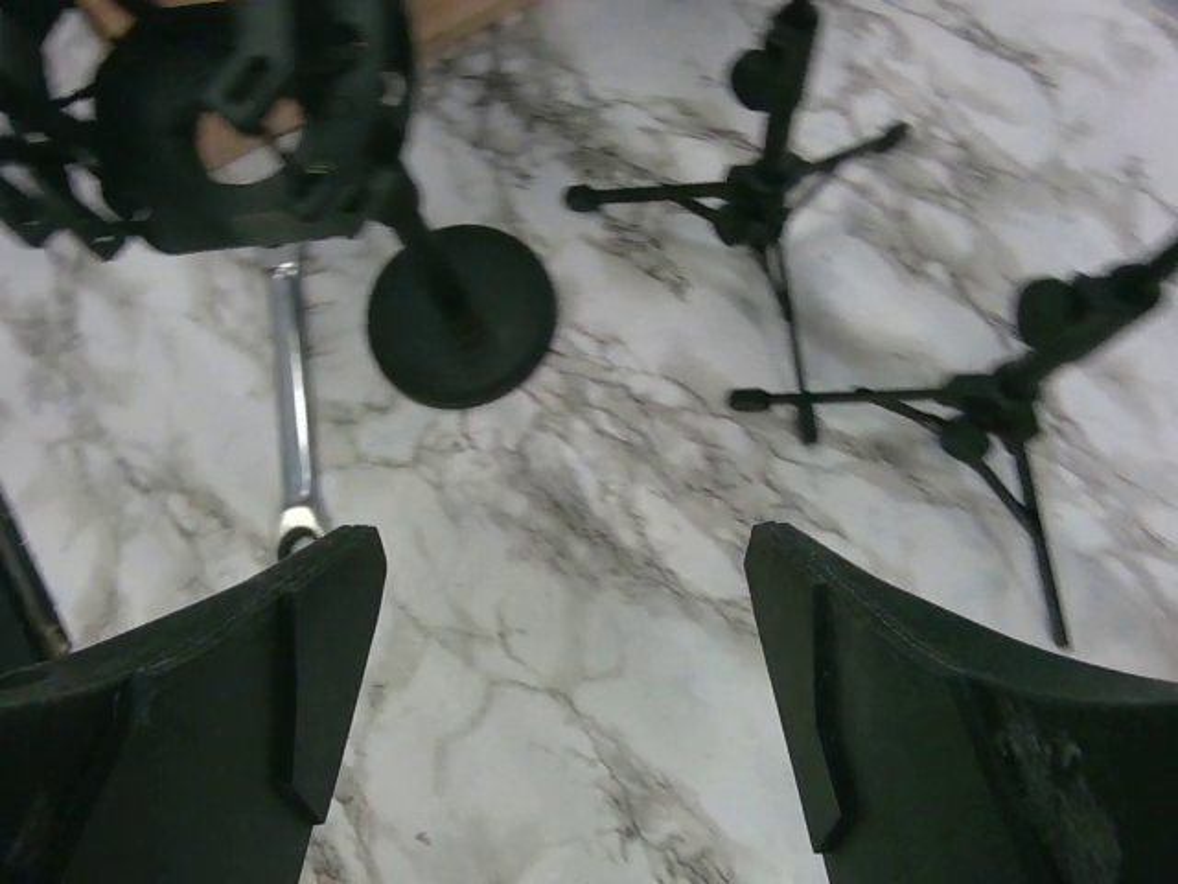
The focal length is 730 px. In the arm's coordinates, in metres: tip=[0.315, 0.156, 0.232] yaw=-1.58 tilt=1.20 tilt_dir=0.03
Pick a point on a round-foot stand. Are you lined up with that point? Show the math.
Round-foot stand: at (444, 360)
Spot straight below the gripper: (623, 627)
Offset right in the image ≈ -0.093 m
Offset up in the image ≈ 0.142 m
Image right, in the arm's axes = (cos(yaw), sin(yaw)) = (cos(-1.58), sin(-1.58)) = (-0.009, -1.000)
Image up, in the arm's axes = (-sin(yaw), cos(yaw)) = (1.000, -0.009)
Move = offset right · image right + offset up · image up = -0.093 · (-0.009, -1.000) + 0.142 · (1.000, -0.009) = (0.143, 0.092) m
Goal = tip + move = (0.315, 0.156) + (0.143, 0.092) = (0.458, 0.248) m
Length of the move = √(0.143² + 0.092²) = 0.170 m
Lined up (within 0.02 m)? 0.170 ≥ 0.02, so no
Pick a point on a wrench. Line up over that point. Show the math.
Wrench: at (300, 520)
Spot straight below the gripper: (623, 627)
Offset right in the image ≈ -0.168 m
Offset up in the image ≈ 0.056 m
Image right, in the arm's axes = (cos(yaw), sin(yaw)) = (cos(-1.58), sin(-1.58)) = (-0.009, -1.000)
Image up, in the arm's axes = (-sin(yaw), cos(yaw)) = (1.000, -0.009)
Move = offset right · image right + offset up · image up = -0.168 · (-0.009, -1.000) + 0.056 · (1.000, -0.009) = (0.058, 0.167) m
Goal = tip + move = (0.315, 0.156) + (0.058, 0.167) = (0.373, 0.323) m
Length of the move = √(0.058² + 0.167²) = 0.177 m
Lined up already (within 0.02 m)? 0.177 ≥ 0.02, so no
